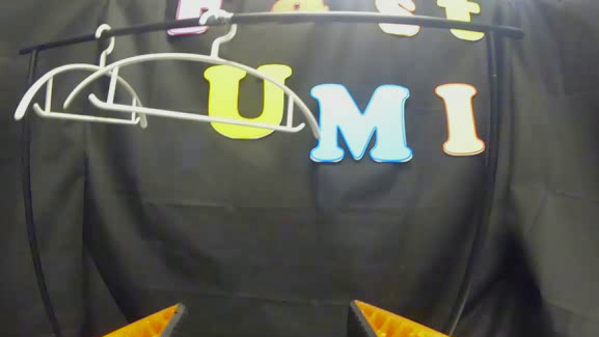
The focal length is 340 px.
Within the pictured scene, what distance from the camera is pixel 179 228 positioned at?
111.1 centimetres

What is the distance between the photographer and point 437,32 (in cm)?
112.9

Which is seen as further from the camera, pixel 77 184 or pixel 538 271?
pixel 77 184

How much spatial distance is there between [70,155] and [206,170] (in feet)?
1.74

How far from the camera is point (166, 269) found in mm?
1099

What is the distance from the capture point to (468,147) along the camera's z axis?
1.08 metres

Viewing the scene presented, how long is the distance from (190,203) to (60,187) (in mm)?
494

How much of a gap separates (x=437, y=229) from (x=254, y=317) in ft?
2.41

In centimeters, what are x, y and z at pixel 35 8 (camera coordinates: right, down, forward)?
(-93.0, -65.0, 77.3)

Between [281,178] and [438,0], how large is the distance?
106.7cm

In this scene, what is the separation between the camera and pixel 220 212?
1.11 m

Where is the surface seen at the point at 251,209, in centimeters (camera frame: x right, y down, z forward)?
(-16.1, 16.2, 111.4)

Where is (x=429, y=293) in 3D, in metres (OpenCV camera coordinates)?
(0.478, 0.515, 1.065)

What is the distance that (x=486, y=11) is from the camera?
1.13 metres

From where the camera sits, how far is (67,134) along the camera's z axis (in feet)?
3.27

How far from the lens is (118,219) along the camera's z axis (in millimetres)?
1101

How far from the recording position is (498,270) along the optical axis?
3.268ft

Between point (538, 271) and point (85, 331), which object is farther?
point (85, 331)

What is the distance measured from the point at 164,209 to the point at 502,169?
4.012 feet

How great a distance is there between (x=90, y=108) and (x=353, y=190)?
1057 mm
